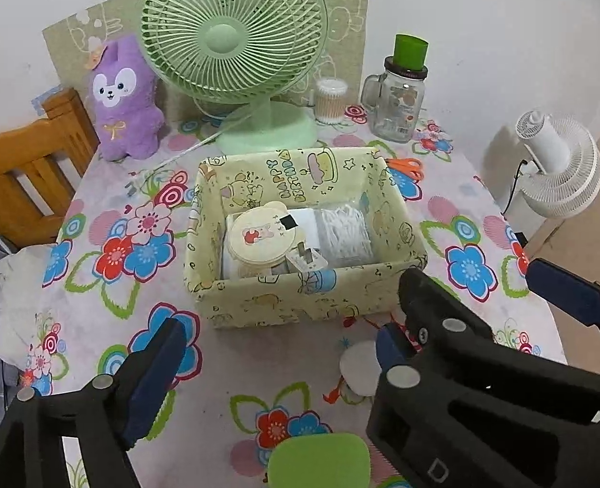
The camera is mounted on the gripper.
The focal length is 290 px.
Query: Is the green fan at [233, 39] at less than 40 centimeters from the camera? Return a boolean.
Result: true
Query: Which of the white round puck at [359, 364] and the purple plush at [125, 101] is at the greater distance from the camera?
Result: the purple plush
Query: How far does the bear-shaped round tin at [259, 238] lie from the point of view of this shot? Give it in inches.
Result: 11.9 inches
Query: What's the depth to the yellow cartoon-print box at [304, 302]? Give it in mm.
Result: 238 millimeters
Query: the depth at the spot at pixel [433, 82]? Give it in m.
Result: 0.529 meters
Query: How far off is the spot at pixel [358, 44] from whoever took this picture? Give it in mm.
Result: 450 millimeters
